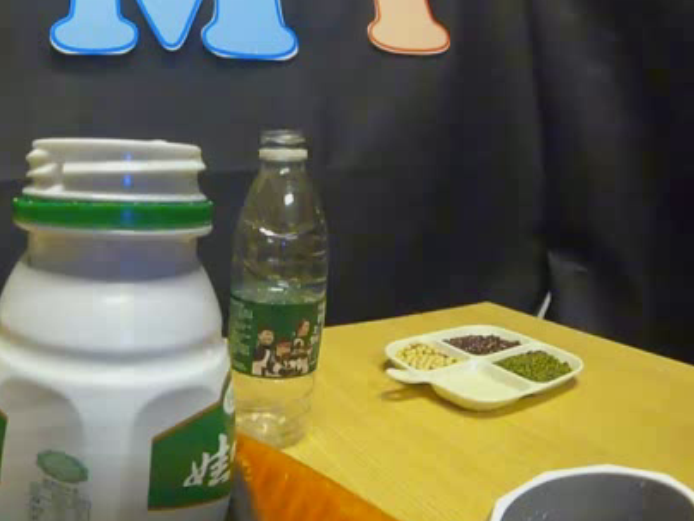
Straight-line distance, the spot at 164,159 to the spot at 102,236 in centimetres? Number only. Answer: 2.1
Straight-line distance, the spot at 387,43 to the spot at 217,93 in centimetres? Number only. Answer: 32.7
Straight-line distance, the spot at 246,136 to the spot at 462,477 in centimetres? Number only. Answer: 58.2
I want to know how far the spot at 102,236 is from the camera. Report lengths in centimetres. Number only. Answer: 9.0
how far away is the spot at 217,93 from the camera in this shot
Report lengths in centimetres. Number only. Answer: 70.6
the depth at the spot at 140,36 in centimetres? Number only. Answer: 62.3
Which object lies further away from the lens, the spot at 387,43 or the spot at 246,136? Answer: spot at 387,43
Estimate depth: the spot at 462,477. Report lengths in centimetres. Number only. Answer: 31.9
